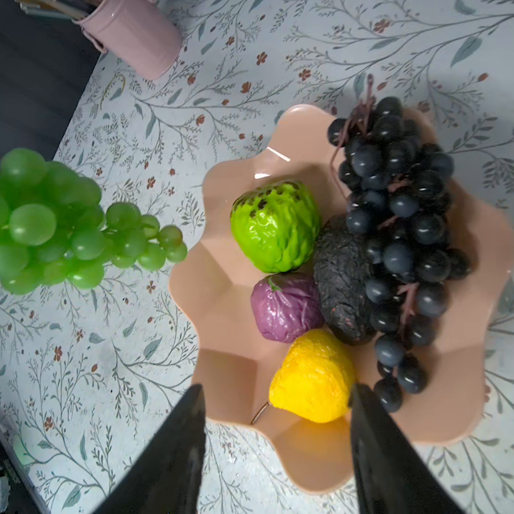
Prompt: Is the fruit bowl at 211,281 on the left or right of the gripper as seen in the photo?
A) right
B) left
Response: B) left

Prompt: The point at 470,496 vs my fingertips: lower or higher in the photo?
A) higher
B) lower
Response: B) lower

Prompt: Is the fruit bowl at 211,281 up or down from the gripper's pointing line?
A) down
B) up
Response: A) down

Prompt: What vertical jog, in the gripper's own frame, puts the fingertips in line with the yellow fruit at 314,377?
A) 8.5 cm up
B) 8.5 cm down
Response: B) 8.5 cm down

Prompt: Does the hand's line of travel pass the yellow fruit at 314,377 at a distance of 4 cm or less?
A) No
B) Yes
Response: A) No

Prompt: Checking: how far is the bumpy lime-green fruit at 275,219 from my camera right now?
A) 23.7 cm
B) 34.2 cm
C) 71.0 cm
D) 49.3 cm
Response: A) 23.7 cm

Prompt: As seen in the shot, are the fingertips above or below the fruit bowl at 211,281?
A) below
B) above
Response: A) below

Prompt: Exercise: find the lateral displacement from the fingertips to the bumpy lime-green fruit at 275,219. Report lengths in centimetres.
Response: 0.6 cm to the left

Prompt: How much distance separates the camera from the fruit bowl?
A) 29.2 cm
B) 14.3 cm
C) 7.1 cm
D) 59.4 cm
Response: A) 29.2 cm

